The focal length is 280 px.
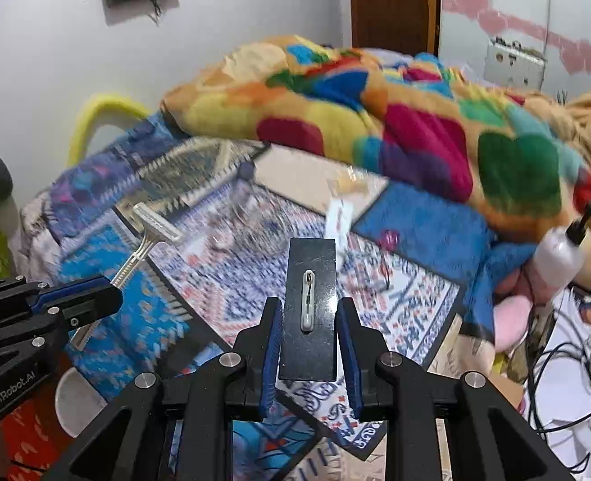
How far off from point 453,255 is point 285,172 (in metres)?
0.24

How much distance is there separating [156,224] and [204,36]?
1.57 metres

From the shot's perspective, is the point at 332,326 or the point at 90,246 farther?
the point at 90,246

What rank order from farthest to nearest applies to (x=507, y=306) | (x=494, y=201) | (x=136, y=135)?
(x=136, y=135), (x=494, y=201), (x=507, y=306)

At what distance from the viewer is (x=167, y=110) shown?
26.08 inches

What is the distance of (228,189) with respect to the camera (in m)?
0.36

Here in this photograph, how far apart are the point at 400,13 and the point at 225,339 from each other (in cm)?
280.1

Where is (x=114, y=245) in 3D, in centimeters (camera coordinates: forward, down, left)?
(32.0, 0.7, 24.6)

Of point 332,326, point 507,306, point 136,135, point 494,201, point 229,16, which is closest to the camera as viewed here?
point 332,326

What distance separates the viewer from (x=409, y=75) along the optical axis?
26.72 inches

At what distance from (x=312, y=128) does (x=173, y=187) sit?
0.799ft

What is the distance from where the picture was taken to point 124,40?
2.760ft

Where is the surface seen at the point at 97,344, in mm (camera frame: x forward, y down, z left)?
(227, 112, 214)

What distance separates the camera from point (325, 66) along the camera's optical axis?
614mm

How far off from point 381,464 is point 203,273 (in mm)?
235

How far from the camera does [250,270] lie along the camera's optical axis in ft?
0.88

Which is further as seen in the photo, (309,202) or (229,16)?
(229,16)

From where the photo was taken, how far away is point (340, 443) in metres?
0.15

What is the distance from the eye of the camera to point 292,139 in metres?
0.45

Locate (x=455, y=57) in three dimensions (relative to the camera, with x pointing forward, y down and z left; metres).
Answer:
(1.343, -1.242, -1.070)

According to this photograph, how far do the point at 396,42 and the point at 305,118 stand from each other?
242.1cm

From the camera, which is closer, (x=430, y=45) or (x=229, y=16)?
(x=229, y=16)

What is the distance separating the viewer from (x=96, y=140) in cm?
96.8
